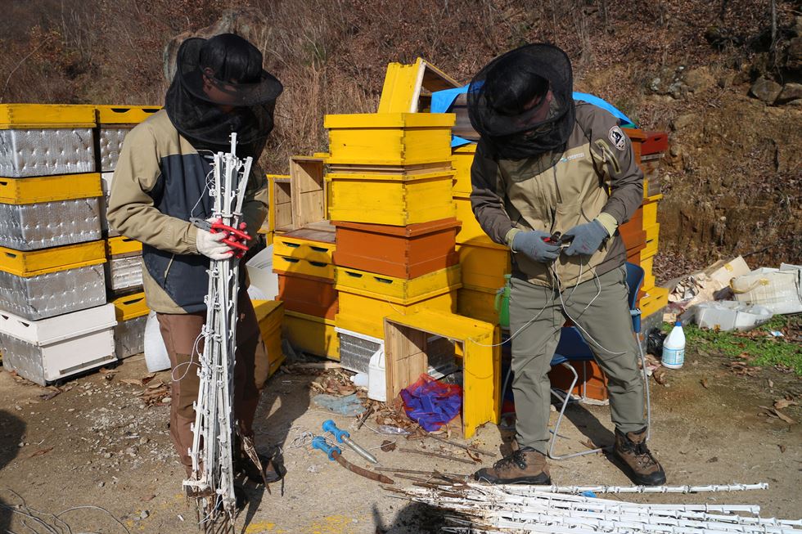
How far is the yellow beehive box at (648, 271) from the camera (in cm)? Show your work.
Endpoints: (645, 258), (648, 290)
Actual size ≈ 30.1 cm
Size in pixels = √((648 - 645)² + (290 - 258)²) = 32 px
Focal length ≈ 640 px
Depth = focal length × actual size / size in pixels = 640 × 30.1 / 32 = 602.0 cm
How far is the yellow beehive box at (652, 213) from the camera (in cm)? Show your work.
Endpoints: (653, 196), (647, 228)
Actual size ≈ 30.4 cm
Size in pixels = √((653 - 647)² + (228 - 196)²) = 33 px
Depth = focal length × actual size / size in pixels = 640 × 30.4 / 33 = 589.6 cm
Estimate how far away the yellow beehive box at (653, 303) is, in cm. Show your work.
Endpoints: (666, 288), (643, 317)
Actual size ≈ 32.0 cm
Size in pixels = √((666 - 643)² + (317 - 288)²) = 37 px
Depth = focal length × actual size / size in pixels = 640 × 32.0 / 37 = 553.5 cm
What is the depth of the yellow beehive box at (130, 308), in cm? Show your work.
Endpoints: (116, 317), (149, 308)
Actual size ≈ 31.2 cm
Size in pixels = √((149 - 116)² + (317 - 308)²) = 34 px
Depth = focal length × actual size / size in pixels = 640 × 31.2 / 34 = 587.3 cm
